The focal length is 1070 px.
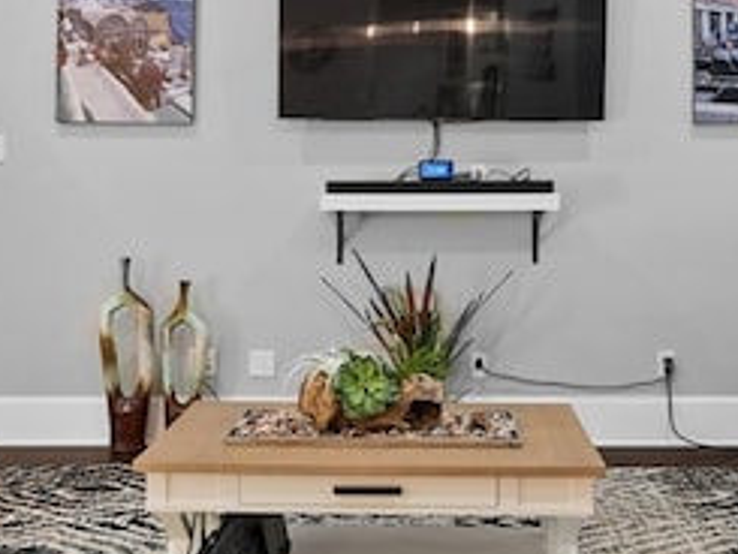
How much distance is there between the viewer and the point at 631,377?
177 inches

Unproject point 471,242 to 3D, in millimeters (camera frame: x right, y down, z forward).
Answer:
(420, -152, 4434)

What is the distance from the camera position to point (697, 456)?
4337 mm

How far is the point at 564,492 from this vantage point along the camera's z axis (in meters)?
2.44

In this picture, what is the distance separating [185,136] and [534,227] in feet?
4.89

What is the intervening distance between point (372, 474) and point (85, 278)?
2.33 meters

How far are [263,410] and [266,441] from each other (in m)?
0.36

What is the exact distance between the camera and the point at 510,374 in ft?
14.7

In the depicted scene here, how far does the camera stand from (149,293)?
4422 mm

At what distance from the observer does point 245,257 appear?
4.43m

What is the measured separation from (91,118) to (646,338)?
8.07 ft

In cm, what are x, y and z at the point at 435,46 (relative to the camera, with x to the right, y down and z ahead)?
(27, -94, 427)

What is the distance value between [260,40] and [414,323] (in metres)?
1.32

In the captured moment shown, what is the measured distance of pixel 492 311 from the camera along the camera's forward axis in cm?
446

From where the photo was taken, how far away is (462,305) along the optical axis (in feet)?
14.7

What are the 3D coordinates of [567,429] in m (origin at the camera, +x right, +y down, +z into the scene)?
(0.50, 0.38, 2.78)

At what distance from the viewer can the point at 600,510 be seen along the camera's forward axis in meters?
3.59

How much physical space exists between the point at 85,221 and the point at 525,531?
2360mm
